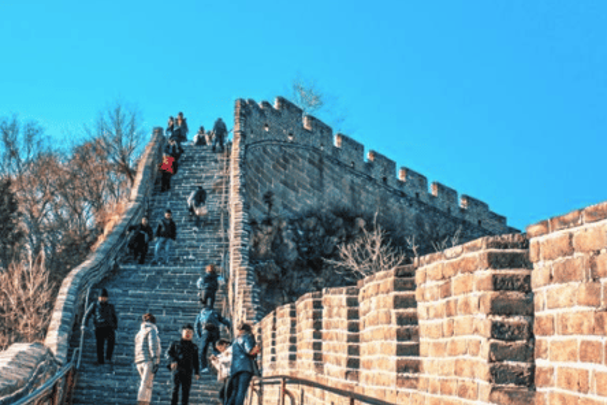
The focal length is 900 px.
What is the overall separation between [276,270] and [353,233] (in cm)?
620

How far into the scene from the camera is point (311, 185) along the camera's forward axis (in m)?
34.8

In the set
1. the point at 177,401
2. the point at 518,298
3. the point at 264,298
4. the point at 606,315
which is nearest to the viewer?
the point at 606,315

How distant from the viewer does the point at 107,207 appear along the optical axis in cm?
4036

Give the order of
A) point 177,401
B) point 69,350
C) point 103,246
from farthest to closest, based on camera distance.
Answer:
point 103,246 > point 69,350 > point 177,401

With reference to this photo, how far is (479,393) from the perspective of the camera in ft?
15.1

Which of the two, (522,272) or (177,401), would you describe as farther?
(177,401)

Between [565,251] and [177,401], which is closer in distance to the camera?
[565,251]

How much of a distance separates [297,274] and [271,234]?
1.63 meters

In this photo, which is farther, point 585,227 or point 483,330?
point 483,330

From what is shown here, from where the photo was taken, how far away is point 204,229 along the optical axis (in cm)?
2558

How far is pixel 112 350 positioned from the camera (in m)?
16.4

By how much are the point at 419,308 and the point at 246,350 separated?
6510 mm

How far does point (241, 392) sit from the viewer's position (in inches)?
476

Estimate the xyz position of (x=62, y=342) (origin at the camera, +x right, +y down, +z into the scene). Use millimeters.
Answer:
(-4044, 2349, 14957)

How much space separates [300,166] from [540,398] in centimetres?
3045

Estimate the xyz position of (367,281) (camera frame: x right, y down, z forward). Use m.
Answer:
(0.50, 0.62, 7.14)

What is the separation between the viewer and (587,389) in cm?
356

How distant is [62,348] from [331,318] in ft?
24.3

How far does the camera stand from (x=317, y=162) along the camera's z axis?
1404 inches

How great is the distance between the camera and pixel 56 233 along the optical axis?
147 ft

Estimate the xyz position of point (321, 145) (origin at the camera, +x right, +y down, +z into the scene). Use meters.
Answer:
(0.74, -2.29, 36.31)

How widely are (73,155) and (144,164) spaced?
73.8 ft
